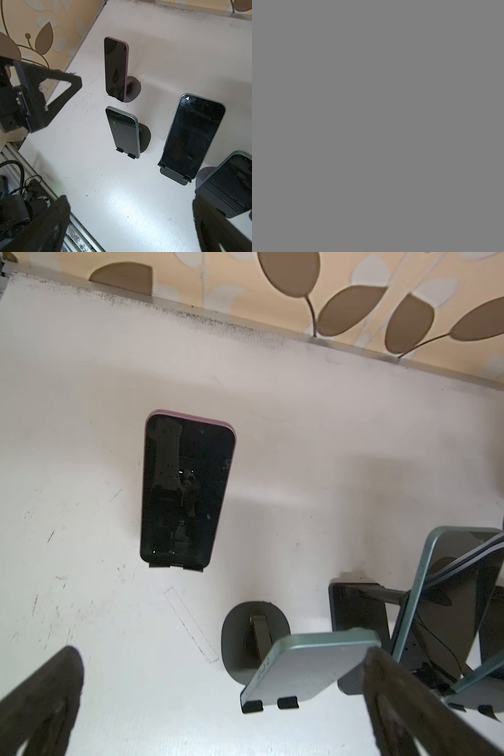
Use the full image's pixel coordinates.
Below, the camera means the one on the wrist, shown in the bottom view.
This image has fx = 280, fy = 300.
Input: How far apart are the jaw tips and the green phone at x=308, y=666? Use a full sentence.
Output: From the end effector fingertips to the green phone at x=308, y=666 it is 13 cm.
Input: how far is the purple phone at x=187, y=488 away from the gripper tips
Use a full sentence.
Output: From the fingertips, the distance to the purple phone at x=187, y=488 comes to 16 cm.
